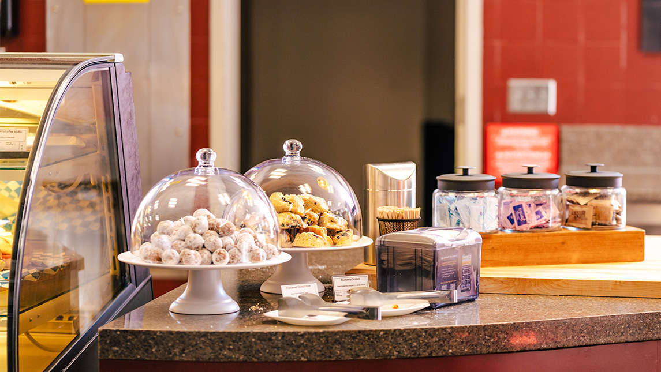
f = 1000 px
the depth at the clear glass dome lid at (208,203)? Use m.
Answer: ~1.78 metres
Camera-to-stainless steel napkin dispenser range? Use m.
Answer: ~2.00 metres
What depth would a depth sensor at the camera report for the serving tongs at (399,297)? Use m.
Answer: ~1.77 metres
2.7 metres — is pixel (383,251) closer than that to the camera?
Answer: Yep
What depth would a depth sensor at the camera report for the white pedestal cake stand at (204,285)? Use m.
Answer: ~1.76 metres
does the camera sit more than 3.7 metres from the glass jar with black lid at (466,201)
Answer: Nope
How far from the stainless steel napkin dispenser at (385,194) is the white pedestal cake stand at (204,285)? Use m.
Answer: ~0.44 metres
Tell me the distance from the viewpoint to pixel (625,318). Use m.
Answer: ~1.75 metres
